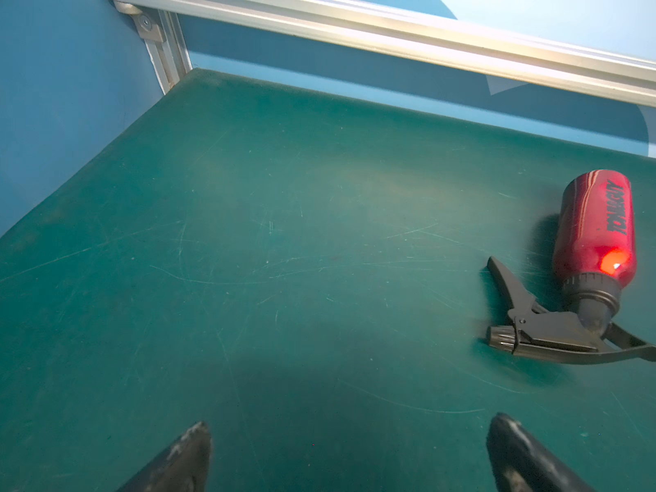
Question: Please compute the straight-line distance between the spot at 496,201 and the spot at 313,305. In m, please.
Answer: 0.210 meters or so.

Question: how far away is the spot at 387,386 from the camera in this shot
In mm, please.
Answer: Estimated at 154 millimeters.

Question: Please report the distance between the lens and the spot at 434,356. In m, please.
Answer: I'd estimate 0.166 meters.

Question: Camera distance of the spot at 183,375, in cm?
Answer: The camera is 15.5 centimeters from the spot at 183,375.

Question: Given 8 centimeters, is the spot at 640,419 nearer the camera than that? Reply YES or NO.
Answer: NO.

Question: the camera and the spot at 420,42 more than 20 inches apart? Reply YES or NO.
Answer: NO.

